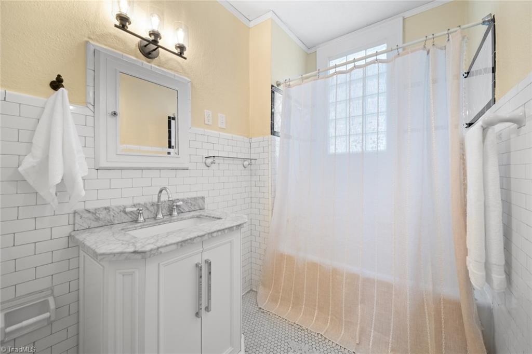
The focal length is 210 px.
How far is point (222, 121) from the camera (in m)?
1.744
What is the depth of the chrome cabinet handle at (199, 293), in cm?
99.8
